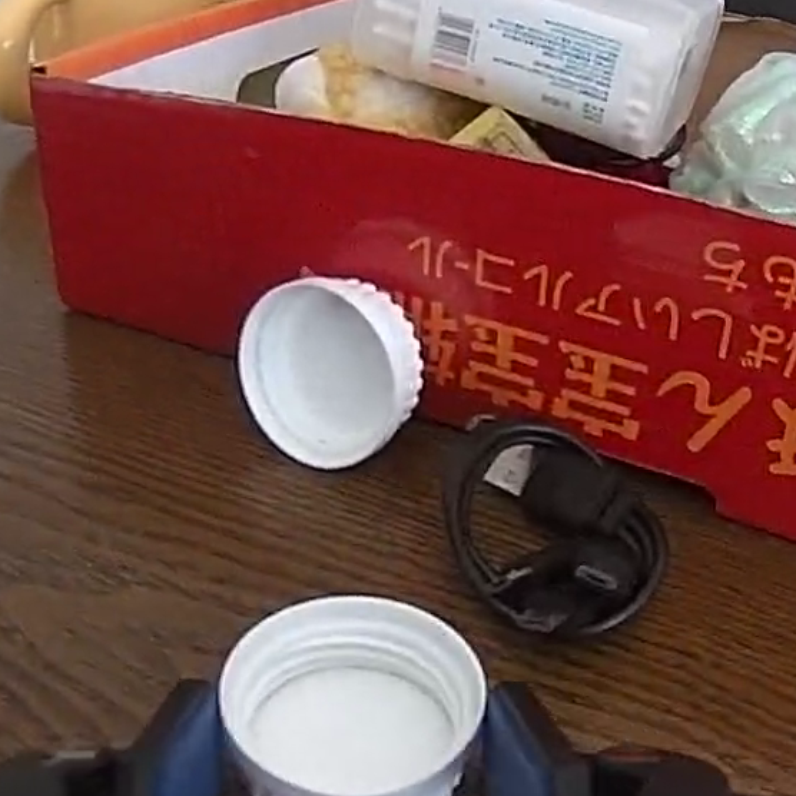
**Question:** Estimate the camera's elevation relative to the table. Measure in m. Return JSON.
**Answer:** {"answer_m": 0.138}

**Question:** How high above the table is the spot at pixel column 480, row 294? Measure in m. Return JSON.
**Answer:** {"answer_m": 0.039}

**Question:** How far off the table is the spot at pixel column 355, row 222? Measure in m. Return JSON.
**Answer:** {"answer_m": 0.049}

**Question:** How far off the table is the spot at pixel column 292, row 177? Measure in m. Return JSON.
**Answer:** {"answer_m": 0.056}

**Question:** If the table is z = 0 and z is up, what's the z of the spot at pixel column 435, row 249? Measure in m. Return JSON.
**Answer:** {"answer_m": 0.047}

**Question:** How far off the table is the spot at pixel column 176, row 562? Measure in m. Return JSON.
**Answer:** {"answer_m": 0.000}

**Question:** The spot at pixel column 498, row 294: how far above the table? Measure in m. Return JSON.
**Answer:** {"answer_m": 0.040}

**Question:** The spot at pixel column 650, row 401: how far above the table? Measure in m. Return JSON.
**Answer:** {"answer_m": 0.025}

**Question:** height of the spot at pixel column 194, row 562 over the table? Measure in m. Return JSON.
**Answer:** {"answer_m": 0.000}

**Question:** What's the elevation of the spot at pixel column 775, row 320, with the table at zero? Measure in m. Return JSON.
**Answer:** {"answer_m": 0.051}

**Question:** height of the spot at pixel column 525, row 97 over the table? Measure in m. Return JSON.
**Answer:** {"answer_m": 0.069}

